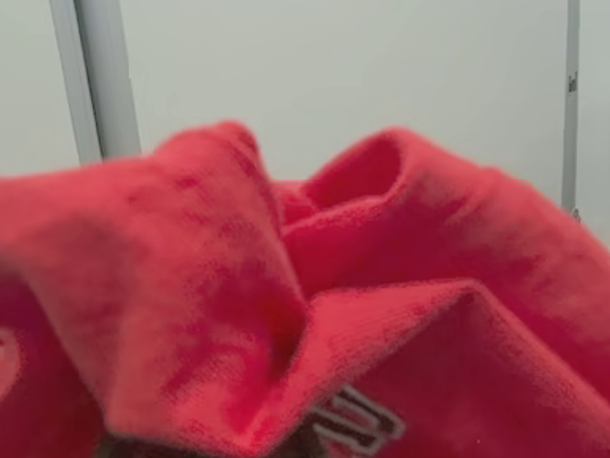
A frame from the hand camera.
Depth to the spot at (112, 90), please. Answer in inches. 30 inches
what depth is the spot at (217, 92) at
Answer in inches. 34 inches
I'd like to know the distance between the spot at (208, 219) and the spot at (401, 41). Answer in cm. 110 centimeters
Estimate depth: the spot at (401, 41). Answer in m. 1.14 meters
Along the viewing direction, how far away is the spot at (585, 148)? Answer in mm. 1587 millimeters
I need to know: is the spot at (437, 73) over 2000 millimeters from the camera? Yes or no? No
